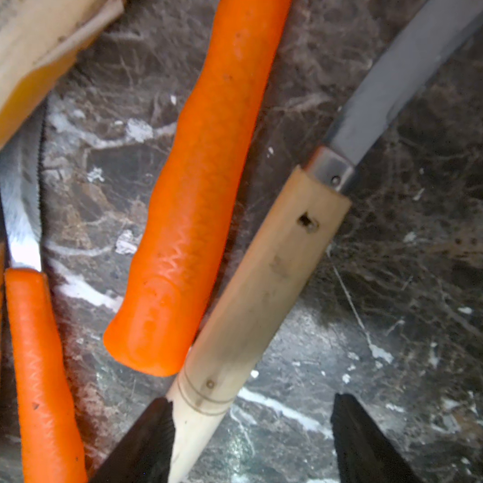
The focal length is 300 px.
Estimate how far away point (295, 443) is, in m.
0.137
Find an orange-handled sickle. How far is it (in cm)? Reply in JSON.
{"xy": [151, 330], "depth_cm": 10.6}
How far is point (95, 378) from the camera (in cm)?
14.0
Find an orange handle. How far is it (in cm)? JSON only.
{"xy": [52, 446], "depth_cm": 13.4}
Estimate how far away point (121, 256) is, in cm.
12.0
